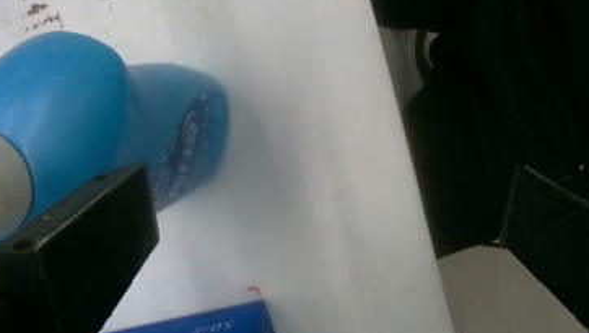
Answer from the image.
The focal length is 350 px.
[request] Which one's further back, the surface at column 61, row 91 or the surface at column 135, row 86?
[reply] the surface at column 135, row 86
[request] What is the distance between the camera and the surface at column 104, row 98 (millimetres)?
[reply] 115mm
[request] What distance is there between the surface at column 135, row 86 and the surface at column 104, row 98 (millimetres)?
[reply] 19mm
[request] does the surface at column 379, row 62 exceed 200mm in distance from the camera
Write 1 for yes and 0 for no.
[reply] 1
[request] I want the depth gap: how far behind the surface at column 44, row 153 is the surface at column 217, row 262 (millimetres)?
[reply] 181mm
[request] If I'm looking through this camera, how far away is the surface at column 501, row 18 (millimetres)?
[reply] 287mm
